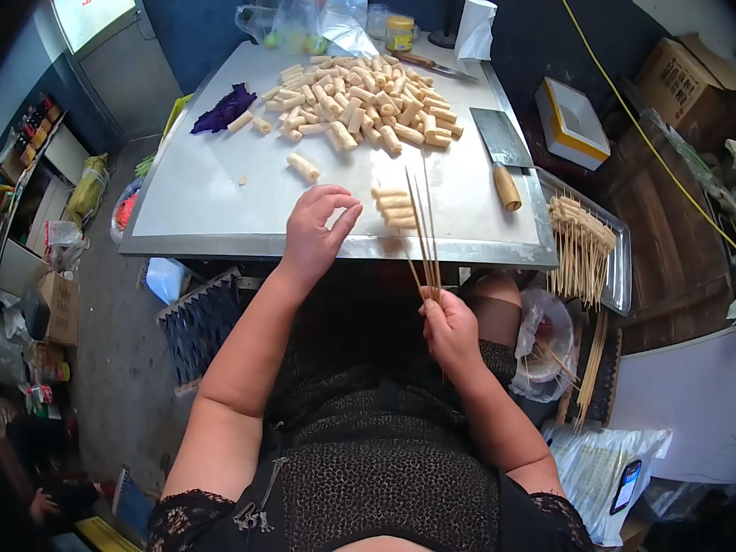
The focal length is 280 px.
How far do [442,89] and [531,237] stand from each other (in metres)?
0.412

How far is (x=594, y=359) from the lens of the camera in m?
0.610

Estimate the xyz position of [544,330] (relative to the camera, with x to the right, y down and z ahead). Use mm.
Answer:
(508, 163, 696)

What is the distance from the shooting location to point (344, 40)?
559mm

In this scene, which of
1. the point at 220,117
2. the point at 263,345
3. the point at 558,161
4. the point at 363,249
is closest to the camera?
the point at 263,345

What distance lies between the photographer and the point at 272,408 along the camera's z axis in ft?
1.369

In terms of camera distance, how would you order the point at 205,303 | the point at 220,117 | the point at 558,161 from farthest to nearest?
1. the point at 558,161
2. the point at 205,303
3. the point at 220,117

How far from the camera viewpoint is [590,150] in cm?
69.2

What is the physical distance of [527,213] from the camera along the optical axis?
0.440 meters

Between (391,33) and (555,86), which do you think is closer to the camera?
(391,33)

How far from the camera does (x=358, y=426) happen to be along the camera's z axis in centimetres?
34.1

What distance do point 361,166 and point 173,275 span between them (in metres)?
0.591

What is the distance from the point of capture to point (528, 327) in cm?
65.6

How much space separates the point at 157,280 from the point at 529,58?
1.466 m

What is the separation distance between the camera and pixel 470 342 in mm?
317

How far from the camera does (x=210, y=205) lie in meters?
0.455

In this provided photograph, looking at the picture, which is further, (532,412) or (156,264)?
(532,412)

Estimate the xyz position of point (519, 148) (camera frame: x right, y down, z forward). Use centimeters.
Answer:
(30.7, -25.8, 47.3)

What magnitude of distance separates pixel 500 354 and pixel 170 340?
76.6 cm

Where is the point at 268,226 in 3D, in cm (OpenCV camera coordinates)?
(-16.4, -8.1, 44.1)

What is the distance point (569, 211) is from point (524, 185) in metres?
0.234

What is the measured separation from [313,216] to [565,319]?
736 millimetres
